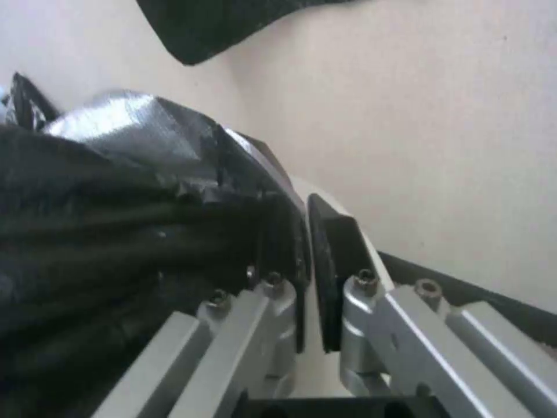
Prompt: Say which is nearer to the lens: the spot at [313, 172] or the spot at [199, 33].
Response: The spot at [199, 33]

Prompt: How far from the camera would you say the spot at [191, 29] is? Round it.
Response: 32 centimetres

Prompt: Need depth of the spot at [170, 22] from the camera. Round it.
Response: 32 centimetres

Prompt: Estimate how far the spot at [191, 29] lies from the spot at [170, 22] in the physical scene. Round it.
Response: 2 centimetres

